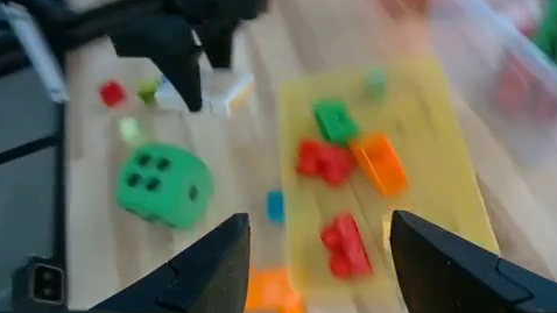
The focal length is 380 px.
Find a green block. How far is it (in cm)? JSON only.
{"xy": [166, 186], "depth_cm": 40.1}
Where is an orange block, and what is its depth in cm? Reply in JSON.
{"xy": [378, 159], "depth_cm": 42.1}
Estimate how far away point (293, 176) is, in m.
0.463
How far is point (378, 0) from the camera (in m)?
0.580
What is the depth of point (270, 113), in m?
0.518
